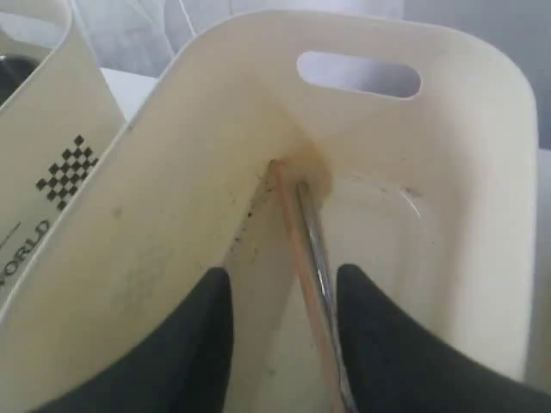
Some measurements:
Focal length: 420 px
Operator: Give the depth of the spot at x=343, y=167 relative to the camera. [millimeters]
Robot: roughly 334 millimeters
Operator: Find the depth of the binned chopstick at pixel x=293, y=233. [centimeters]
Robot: roughly 32.0 centimeters
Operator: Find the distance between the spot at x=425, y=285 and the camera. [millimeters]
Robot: roughly 283 millimeters
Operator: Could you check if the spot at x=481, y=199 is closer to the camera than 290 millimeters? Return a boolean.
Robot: true
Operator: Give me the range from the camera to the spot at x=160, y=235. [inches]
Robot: roughly 9.8 inches
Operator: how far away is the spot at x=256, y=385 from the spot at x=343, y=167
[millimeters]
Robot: roughly 168 millimeters
